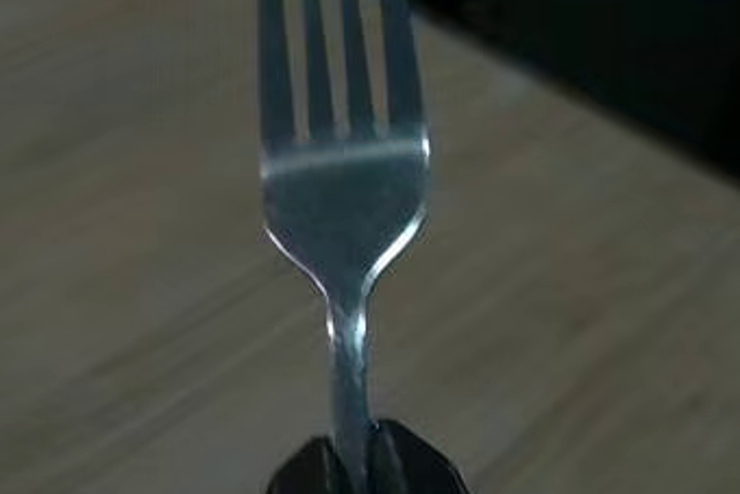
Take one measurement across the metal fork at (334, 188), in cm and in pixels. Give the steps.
Physical size ≈ 2.3 cm
Endpoints: (264, 191), (425, 186)
Size in pixels = sqrt((425 - 264)^2 + (191 - 186)^2) = 161 px
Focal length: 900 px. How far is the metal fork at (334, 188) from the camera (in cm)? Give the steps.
Distance = focal length * physical size / size in pixels = 900 * 2.3 / 161 = 12.9 cm
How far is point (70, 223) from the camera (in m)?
0.337
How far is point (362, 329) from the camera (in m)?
0.120
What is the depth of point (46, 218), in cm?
33.8
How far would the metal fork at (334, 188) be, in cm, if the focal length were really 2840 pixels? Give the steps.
Distance = focal length * physical size / size in pixels = 2840 * 2.3 / 161 = 40.6 cm
